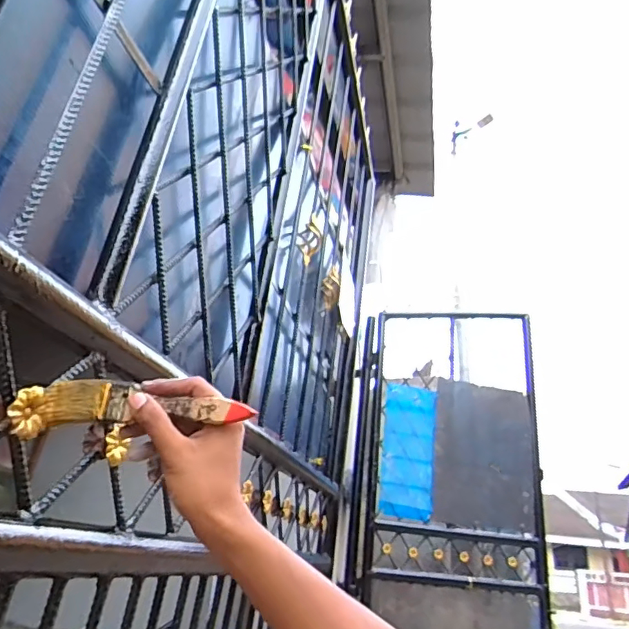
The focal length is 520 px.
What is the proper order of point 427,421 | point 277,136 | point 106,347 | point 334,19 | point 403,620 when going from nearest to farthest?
point 106,347, point 277,136, point 334,19, point 403,620, point 427,421

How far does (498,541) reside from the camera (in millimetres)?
2325

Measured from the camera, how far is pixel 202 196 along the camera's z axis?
873 millimetres

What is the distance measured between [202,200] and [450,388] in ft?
6.760

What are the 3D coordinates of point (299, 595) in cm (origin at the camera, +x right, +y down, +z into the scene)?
(-1.1, 20.5, 37.7)

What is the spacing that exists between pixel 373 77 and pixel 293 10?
1.768 m

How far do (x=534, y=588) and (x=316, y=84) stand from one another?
7.439 feet

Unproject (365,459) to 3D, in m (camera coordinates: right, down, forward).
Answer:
(0.237, 0.672, 2.388)

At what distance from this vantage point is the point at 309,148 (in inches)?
47.48

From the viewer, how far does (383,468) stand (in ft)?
7.744

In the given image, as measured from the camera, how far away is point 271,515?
1013 mm

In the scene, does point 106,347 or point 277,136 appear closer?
point 106,347

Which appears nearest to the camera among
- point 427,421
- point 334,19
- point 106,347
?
point 106,347

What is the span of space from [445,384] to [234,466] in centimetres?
237.1

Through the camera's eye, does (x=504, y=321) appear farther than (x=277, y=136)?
Yes

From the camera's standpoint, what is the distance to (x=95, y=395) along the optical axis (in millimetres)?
428

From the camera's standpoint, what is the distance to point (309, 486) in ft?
4.089

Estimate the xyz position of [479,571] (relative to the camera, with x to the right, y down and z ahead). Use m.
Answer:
(0.731, 1.140, 2.291)

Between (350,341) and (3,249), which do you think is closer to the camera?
(3,249)

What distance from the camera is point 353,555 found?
88.39 inches

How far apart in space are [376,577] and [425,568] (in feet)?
0.731

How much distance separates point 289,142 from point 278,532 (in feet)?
2.636

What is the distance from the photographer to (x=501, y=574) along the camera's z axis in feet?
7.498
